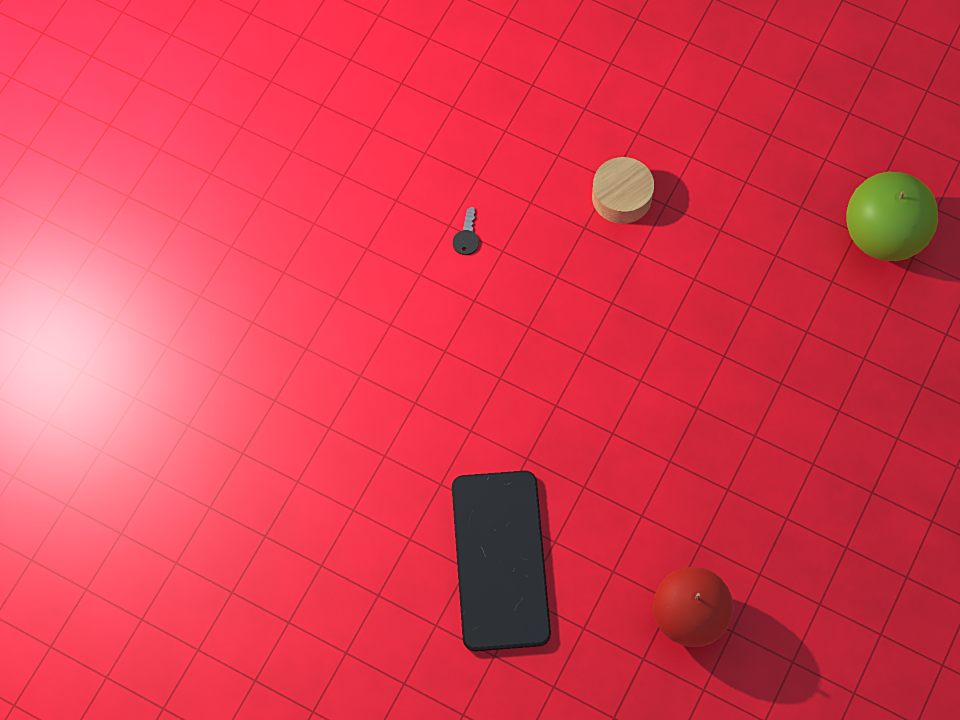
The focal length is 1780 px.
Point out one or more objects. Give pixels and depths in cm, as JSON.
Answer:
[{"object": "cylinder", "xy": [622, 190], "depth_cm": 155.2}, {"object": "key", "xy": [466, 236], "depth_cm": 156.1}]

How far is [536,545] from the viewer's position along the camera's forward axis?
4.764 ft

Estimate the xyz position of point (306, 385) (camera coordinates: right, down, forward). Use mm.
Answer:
(-148, 22, 1514)

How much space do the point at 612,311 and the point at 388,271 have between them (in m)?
0.198

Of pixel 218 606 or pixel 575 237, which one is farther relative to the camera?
pixel 575 237

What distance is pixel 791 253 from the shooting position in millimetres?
1555

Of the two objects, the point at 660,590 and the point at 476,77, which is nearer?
the point at 660,590

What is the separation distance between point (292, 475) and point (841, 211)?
0.533 metres

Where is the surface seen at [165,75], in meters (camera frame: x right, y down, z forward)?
(-0.287, -0.260, 1.627)

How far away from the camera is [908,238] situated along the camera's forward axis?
149.6 cm

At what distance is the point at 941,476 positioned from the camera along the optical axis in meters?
1.478

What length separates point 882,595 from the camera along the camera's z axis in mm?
1442

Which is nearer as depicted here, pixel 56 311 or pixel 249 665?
pixel 249 665

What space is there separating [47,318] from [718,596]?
620mm

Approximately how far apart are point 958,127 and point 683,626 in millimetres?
541

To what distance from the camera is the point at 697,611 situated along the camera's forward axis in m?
1.381

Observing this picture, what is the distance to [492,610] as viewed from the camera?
56.40 inches

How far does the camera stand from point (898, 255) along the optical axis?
151.1 cm
